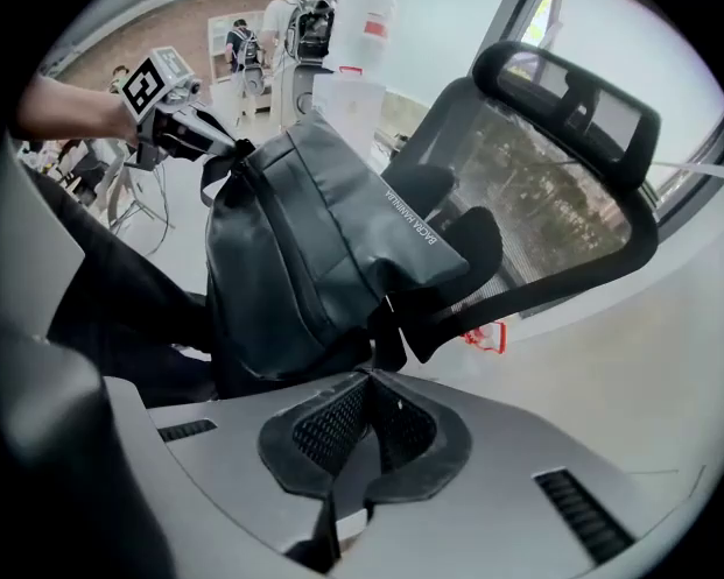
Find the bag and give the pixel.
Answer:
(303, 259)

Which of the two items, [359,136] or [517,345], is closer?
[517,345]

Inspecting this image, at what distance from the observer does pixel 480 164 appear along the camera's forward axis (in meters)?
0.255

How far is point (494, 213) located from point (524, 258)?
92 mm

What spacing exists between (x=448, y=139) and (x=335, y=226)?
0.371 meters

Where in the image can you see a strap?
(388, 329)

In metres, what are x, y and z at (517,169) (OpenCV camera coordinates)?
(0.274, -0.214, 0.209)

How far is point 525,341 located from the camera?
436 mm

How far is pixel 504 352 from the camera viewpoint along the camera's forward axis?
0.471 meters

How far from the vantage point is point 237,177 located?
0.206 metres

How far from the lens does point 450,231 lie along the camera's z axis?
0.997 ft

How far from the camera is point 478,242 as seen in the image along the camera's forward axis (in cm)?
26.5

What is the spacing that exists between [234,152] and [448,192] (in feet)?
1.293

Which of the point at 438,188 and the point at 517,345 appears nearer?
the point at 438,188

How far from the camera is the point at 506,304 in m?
0.236

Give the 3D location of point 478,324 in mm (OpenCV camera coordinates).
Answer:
(199, 61, 264)

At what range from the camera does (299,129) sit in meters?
0.178

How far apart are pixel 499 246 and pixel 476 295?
0.093 m

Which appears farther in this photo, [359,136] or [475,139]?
[359,136]
